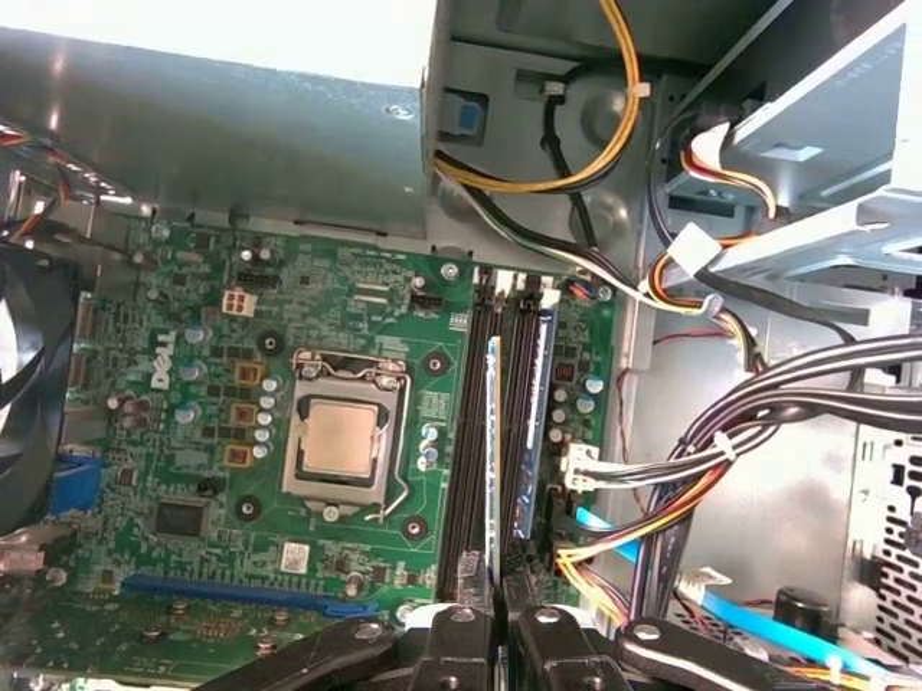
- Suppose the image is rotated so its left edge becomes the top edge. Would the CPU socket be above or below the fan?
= below
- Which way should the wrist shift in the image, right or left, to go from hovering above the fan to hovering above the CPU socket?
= right
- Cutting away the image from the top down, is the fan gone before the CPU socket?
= yes
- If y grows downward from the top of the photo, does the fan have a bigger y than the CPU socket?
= no
